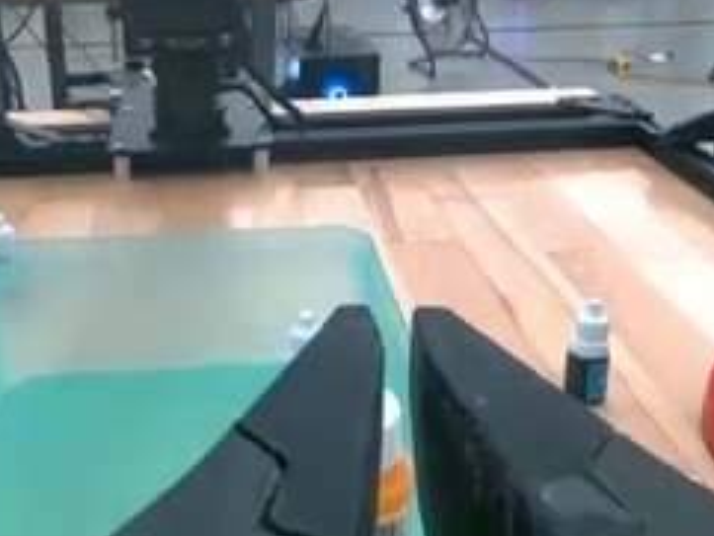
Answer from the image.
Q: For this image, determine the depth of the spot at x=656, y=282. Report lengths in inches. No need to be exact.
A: about 23 inches
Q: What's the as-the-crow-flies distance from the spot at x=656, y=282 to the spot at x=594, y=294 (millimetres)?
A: about 45 millimetres
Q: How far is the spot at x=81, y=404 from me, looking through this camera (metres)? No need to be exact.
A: about 0.44 metres
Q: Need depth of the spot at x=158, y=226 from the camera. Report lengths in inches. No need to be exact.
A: about 25 inches
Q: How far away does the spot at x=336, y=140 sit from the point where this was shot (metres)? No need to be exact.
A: about 0.78 metres
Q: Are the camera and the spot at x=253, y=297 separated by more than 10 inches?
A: yes
